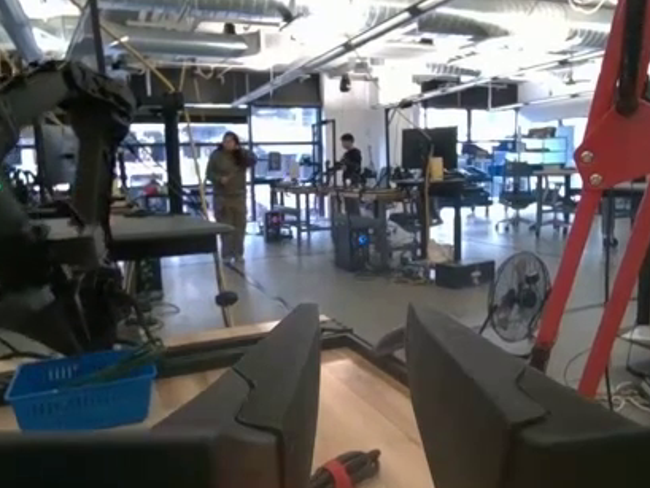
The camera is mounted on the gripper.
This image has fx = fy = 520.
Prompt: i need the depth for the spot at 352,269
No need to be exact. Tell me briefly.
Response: 5.5 metres.

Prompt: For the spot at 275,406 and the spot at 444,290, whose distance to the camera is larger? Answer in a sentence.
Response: The spot at 444,290 is more distant.

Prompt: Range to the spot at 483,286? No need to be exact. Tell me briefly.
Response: Looks like 4.7 metres.

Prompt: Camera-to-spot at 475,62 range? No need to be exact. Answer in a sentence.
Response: I'd say 5.5 metres.

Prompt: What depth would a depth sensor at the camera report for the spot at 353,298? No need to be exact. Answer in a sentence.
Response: The depth is 4.5 metres.

